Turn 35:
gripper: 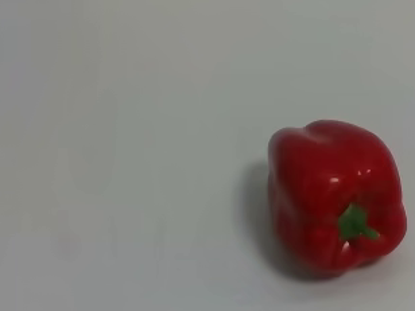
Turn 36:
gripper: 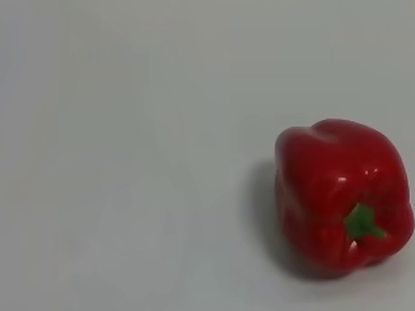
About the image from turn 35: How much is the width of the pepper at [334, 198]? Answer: 0.072 m
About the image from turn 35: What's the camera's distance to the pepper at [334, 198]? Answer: 0.420 m
